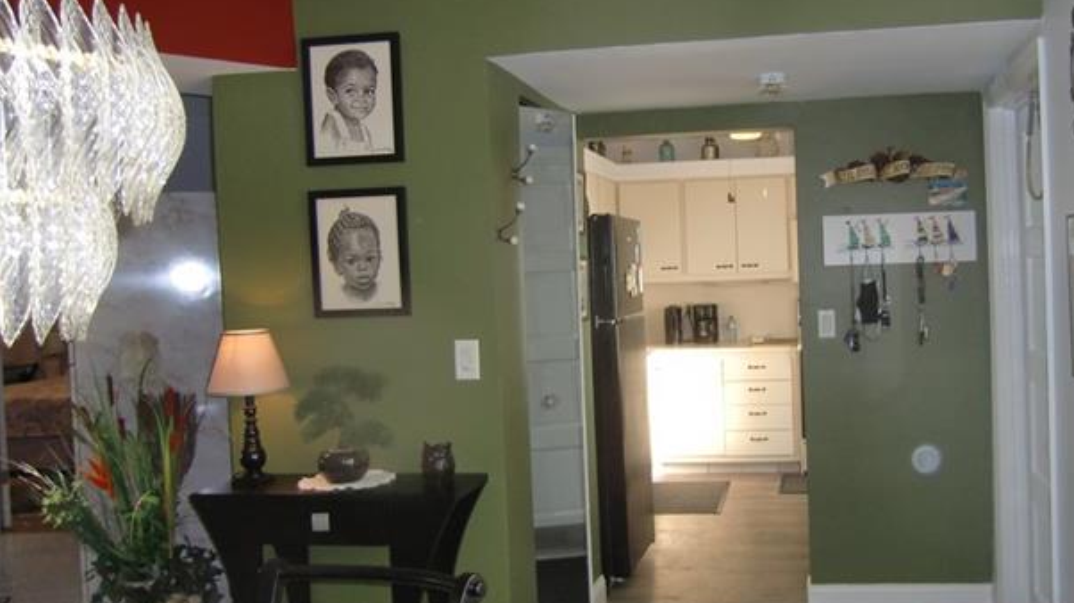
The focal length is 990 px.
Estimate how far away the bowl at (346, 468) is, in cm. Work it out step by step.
Opposite edges: (317, 466), (369, 466)
Actual size ~ 16.0 cm
Size in the image = 369 - 317 = 52 px
Depth = focal length * actual size / size in the image = 990 * 16.0 / 52 = 304.6 cm
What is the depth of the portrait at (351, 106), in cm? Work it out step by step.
Opposite edges: (351, 35), (351, 163)
Actual size ~ 39.4 cm
Size in the image = 163 - 35 = 128 px
Depth = focal length * actual size / size in the image = 990 * 39.4 / 128 = 304.7 cm
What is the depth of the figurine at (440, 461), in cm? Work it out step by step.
Opposite edges: (438, 441), (438, 482)
Actual size ~ 12.5 cm
Size in the image = 482 - 441 = 41 px
Depth = focal length * actual size / size in the image = 990 * 12.5 / 41 = 301.8 cm
